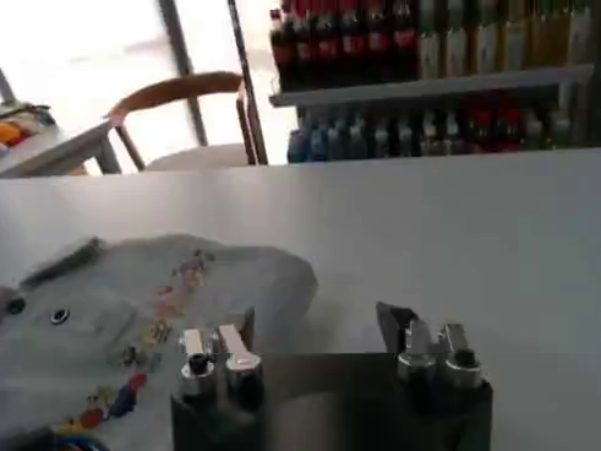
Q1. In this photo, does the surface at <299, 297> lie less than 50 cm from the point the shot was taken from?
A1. Yes.

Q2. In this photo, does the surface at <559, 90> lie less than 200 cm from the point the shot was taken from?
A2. Yes.

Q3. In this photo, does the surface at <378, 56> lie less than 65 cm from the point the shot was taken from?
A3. No.

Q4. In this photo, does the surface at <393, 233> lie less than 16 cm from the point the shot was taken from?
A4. No.

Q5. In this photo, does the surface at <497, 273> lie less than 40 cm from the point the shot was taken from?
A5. Yes.

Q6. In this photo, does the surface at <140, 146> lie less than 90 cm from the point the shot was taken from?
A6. No.

